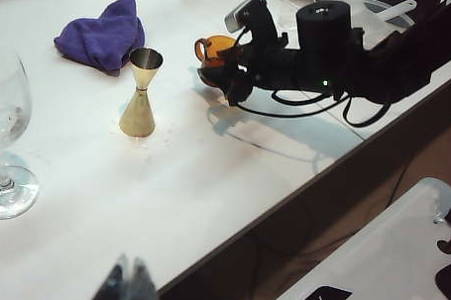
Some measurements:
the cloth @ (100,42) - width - 137 mm
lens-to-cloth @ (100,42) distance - 727 mm
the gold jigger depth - 629 mm
